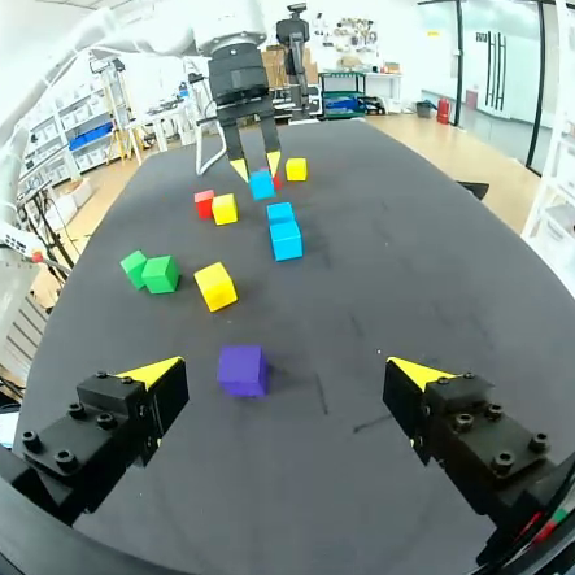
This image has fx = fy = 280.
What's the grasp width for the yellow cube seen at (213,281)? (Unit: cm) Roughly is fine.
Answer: I'd say 3 cm.
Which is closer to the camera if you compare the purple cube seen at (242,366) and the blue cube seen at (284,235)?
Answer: The purple cube is in front.
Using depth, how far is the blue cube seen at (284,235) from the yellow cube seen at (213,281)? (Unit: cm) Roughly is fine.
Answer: roughly 9 cm
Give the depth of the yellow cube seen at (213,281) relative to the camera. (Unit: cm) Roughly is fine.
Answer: I'd say 25 cm.
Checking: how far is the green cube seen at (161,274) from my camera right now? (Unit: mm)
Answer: 264 mm from the camera.
